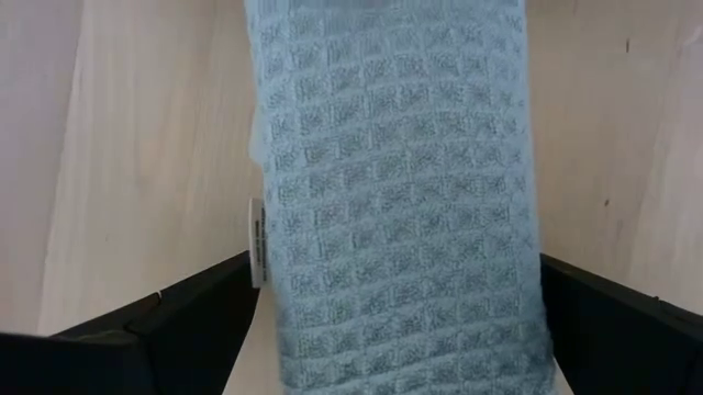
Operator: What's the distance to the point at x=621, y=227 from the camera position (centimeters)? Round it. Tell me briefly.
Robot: The distance between the lens and the point at x=621, y=227 is 10 cm.
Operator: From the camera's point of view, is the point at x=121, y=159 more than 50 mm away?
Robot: Yes.
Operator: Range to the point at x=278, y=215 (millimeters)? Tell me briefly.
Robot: The distance between the lens and the point at x=278, y=215 is 82 mm.
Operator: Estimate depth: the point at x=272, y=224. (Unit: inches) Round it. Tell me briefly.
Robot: From where the picture was taken, the point at x=272, y=224 is about 3 in away.
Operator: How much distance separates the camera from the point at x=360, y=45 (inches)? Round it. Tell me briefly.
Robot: From the viewpoint of this photo, the point at x=360, y=45 is 3 in away.
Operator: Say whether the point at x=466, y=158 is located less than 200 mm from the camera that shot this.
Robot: Yes.
